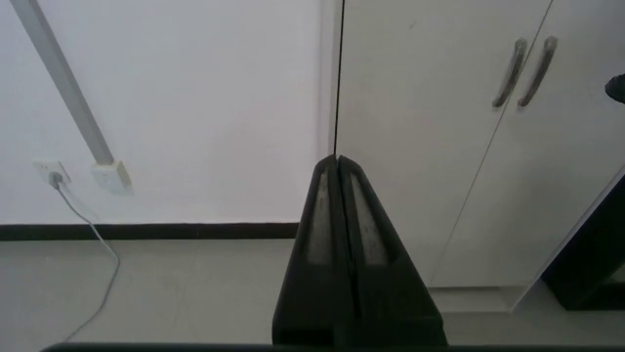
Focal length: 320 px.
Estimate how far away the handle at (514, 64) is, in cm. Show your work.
Physical span ≈ 9.8 cm
Opposite edges: (498, 106), (524, 40)
Span in pixels = √((524 - 498)² + (106 - 40)²) = 71 px
Depth = focal length · physical span / span in pixels = 320 · 9.8 / 71 = 44.2 cm
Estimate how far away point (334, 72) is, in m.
0.441
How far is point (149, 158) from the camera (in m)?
0.902
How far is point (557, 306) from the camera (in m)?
0.967
